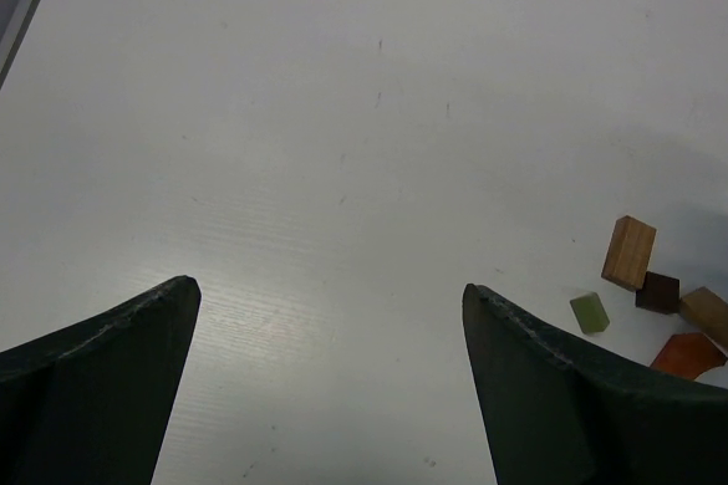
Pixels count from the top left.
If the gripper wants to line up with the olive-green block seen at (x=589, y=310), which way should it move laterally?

right

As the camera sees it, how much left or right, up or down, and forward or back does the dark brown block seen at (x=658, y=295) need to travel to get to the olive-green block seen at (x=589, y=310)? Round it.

6 cm left, 1 cm down and 1 cm back

